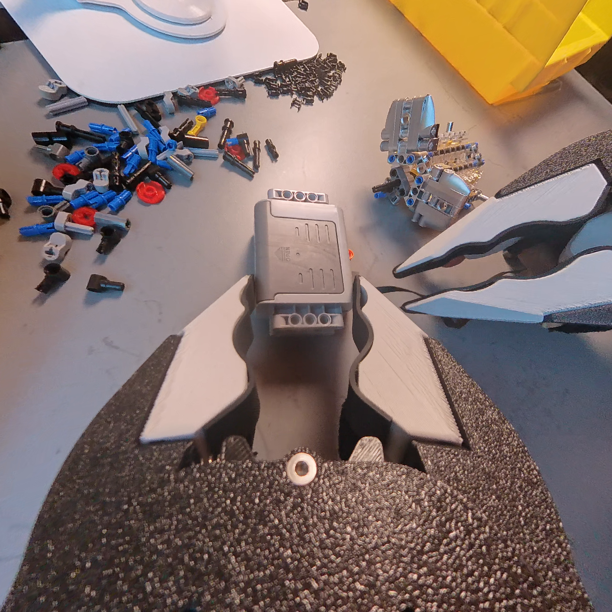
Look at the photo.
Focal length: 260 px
The depth of point x=575, y=411 is 0.199 m.
From the lens, point x=415, y=563 is about 0.041 m away.
The camera is separated from point x=20, y=134 by 0.156 m.
Point x=415, y=563 lies at a distance from point x=542, y=25 of about 0.420 m.
Of point x=404, y=433 and point x=16, y=503, the more distant from the viewpoint is point x=16, y=503.
Point x=573, y=345 is at a depth of 0.221 m.
distance from point x=16, y=503 to point x=573, y=345 is roughly 0.373 m
